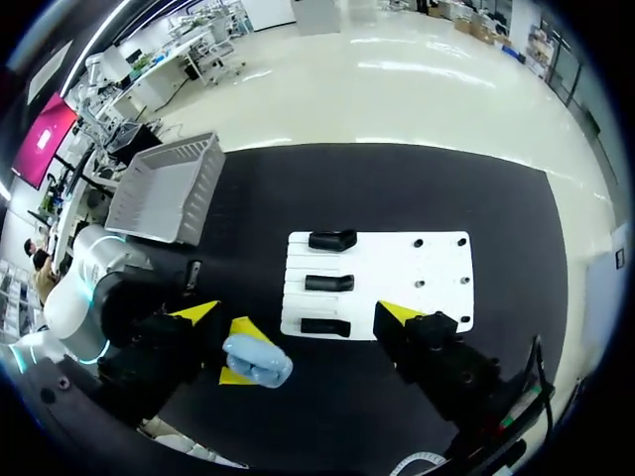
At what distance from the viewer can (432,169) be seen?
324mm

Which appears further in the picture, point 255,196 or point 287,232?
point 255,196

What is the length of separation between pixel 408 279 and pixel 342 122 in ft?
4.82

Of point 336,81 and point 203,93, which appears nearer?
point 336,81

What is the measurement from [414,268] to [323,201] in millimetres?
177

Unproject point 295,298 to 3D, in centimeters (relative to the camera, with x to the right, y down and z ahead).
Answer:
(-1.6, 9.7, 29.3)

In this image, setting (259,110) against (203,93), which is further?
(203,93)

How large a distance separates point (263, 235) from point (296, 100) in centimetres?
175.2

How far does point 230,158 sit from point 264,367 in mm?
428

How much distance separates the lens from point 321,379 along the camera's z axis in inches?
9.74

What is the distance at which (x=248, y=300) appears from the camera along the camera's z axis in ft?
1.02

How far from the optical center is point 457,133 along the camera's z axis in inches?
46.70

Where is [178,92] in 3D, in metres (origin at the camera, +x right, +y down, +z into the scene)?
(-2.204, -2.401, 2.514)

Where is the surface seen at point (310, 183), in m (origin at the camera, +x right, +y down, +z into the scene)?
(0.007, -0.084, 0.361)

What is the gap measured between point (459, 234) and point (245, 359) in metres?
0.34

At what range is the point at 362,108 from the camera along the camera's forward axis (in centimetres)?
144.3

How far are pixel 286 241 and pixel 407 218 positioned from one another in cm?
19.6

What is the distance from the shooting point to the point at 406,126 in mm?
1297

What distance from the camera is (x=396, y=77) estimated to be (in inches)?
60.31

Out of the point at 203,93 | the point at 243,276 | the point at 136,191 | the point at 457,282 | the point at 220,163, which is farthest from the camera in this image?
the point at 203,93

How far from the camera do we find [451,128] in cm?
121.1

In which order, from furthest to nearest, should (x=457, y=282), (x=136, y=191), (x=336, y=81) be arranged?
(x=336, y=81) → (x=136, y=191) → (x=457, y=282)

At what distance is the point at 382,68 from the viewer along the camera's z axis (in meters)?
1.62
